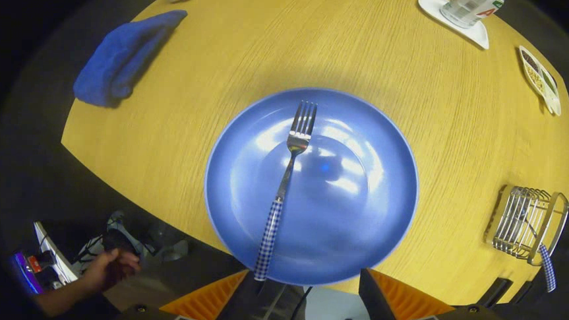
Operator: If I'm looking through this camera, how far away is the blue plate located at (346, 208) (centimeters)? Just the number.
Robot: 21.6
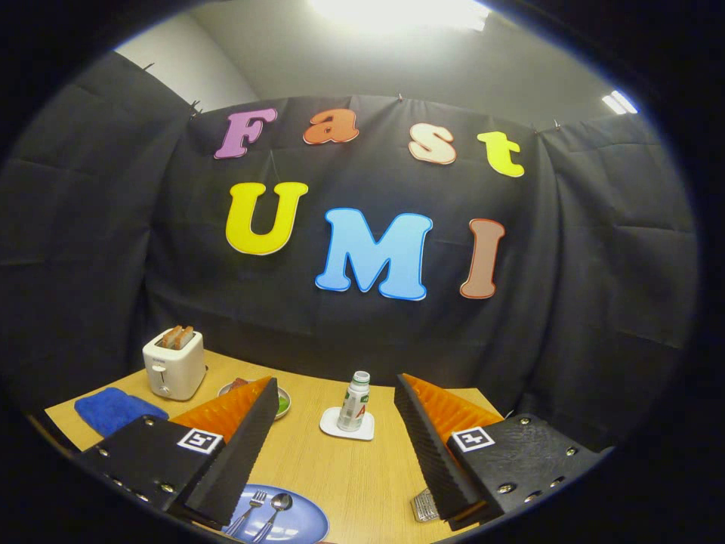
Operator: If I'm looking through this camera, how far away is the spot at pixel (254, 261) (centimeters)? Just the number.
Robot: 80.0
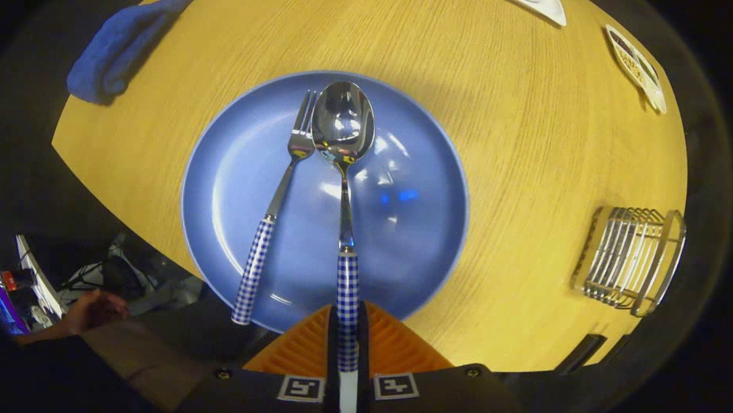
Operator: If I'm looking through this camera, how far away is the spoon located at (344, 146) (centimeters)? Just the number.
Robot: 17.4
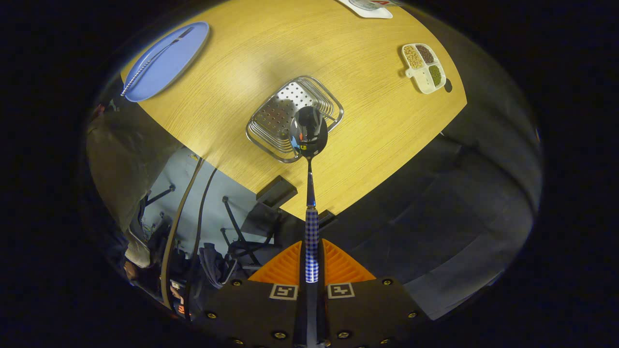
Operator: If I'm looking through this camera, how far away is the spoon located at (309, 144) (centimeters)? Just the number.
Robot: 17.2
